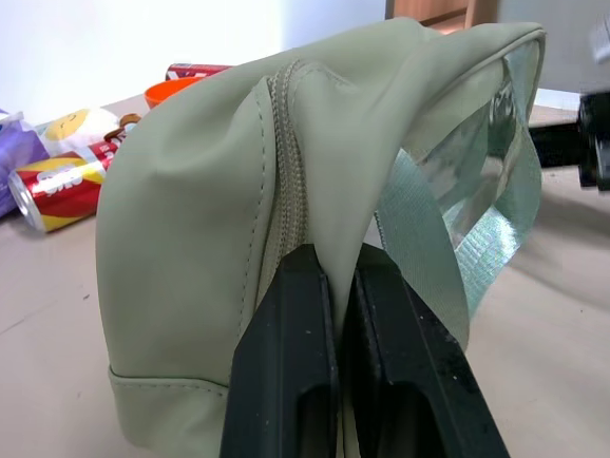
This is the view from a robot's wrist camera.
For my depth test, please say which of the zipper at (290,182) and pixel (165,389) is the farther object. pixel (165,389)
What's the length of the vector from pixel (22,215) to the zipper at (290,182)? 14.5 in
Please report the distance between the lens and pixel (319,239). 3.4 in
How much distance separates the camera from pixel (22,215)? 14.4 in
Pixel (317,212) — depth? 3.5 in
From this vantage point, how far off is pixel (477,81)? 5.4 in
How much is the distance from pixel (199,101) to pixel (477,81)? 3.6 in
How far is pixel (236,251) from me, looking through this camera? 4.1 in
